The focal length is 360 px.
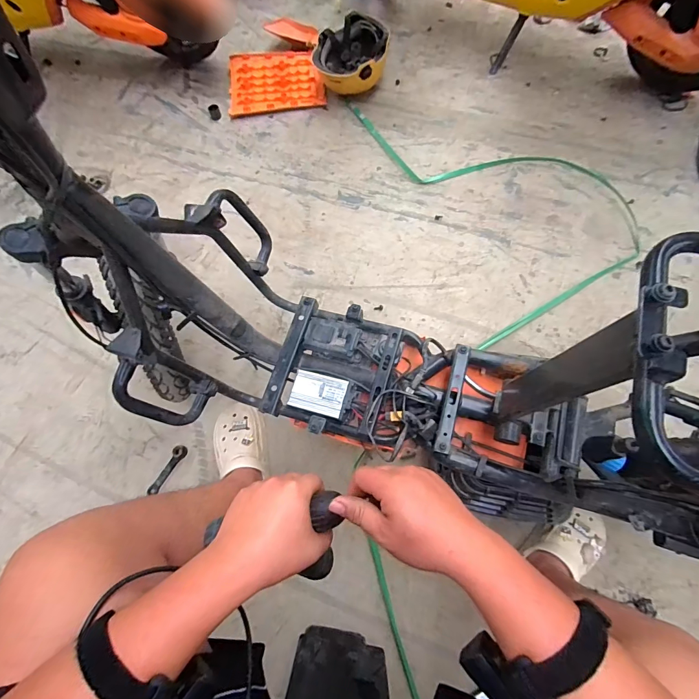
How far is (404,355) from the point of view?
73.3 centimetres

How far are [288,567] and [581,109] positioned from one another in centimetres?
154.4

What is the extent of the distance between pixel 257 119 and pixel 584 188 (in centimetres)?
106.4

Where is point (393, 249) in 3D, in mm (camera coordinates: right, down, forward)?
(127, -287, 1047)

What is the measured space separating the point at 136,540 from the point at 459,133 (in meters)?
1.33

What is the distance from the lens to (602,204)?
41.72 inches

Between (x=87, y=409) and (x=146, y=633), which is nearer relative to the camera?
(x=146, y=633)

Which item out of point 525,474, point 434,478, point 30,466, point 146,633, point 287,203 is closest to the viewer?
point 146,633

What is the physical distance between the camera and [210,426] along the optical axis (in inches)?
34.21

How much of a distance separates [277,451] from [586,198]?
112.9 cm

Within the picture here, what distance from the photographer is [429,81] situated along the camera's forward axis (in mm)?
1253

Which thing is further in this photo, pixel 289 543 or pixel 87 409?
pixel 87 409

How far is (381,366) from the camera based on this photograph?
64.5cm

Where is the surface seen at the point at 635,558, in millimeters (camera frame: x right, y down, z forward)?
(604, 442, 770)

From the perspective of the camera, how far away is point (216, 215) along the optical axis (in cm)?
53.3

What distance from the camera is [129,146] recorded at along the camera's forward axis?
120.6 centimetres

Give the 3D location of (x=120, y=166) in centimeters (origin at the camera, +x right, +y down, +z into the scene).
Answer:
(-73.7, -58.9, 117.5)

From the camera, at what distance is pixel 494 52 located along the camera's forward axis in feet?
4.24

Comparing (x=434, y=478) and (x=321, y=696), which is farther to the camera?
(x=321, y=696)

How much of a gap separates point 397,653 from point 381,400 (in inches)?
20.79

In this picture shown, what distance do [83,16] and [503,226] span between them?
142.3 centimetres

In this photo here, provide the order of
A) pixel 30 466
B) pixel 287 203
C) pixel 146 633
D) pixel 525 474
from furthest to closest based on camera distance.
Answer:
pixel 287 203 → pixel 30 466 → pixel 525 474 → pixel 146 633

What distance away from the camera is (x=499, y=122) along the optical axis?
1.19m
